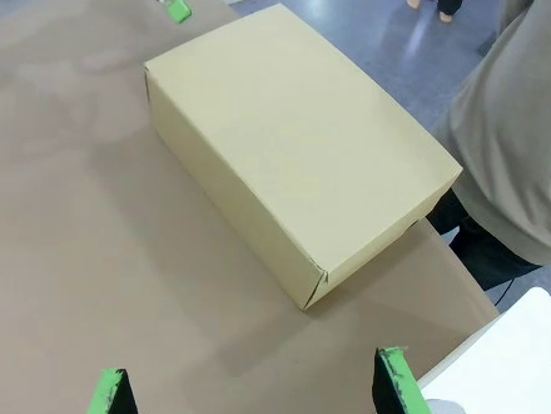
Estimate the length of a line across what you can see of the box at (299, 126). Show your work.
True size ≈ 24.5 cm
Edge pixels: (211, 200), (364, 74)
Apparent size = sqrt((364 - 211)^2 + (200 - 74)^2) = 198 px
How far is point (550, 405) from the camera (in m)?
0.395
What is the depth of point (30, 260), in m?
0.519
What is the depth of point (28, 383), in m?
0.456
